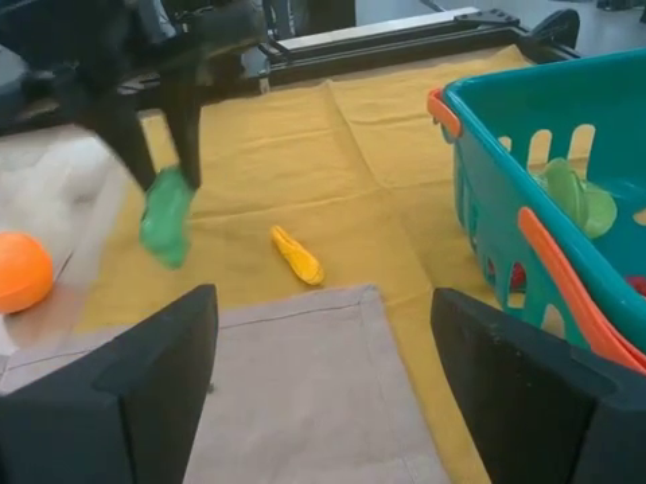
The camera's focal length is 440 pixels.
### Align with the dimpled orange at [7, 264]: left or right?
Left.

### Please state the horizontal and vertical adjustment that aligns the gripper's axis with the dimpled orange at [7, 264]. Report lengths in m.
Left 0.19 meters, down 0.06 meters.

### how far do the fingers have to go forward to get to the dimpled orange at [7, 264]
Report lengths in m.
Around 0.16 meters.

